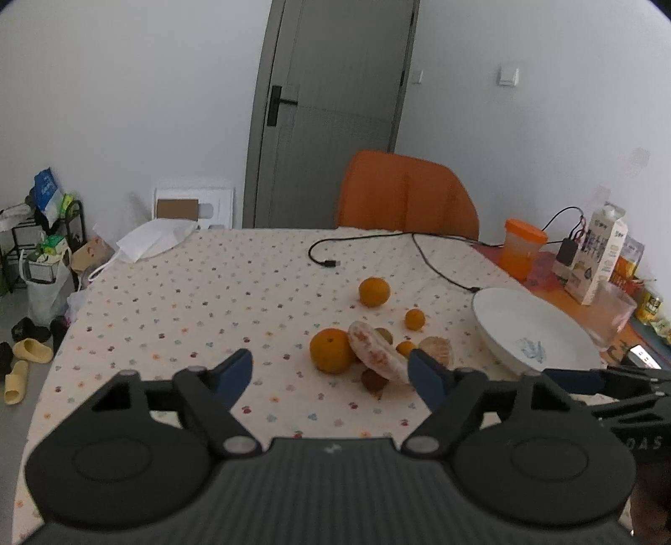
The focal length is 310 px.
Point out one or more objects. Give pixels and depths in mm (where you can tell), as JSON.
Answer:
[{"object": "white bag", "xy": [155, 239], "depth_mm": 408}, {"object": "glass", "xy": [615, 315]}, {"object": "black cable", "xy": [377, 237]}, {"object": "orange chair", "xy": [403, 193], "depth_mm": 886}, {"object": "milk carton", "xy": [600, 256]}]

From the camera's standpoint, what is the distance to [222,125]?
57.16 inches

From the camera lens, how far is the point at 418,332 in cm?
35.8

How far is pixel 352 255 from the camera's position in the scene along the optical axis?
0.531m

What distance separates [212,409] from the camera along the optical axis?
0.072m

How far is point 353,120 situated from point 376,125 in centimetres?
15.7

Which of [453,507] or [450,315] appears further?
[450,315]

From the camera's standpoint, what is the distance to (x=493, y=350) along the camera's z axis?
0.303 meters

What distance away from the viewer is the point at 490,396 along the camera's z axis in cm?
8.2

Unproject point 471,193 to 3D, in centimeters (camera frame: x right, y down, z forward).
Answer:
(62.4, -38.3, 125.5)

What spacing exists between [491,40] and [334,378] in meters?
1.527

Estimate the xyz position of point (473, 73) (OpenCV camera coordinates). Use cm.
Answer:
(66.3, -96.0, 110.8)

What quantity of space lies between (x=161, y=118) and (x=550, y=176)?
1.801 metres

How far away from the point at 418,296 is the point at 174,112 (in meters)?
1.586

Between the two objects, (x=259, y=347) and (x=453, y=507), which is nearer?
(x=453, y=507)

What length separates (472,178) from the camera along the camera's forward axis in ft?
4.073

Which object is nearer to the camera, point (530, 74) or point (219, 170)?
point (530, 74)

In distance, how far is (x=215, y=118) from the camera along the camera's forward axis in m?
1.418
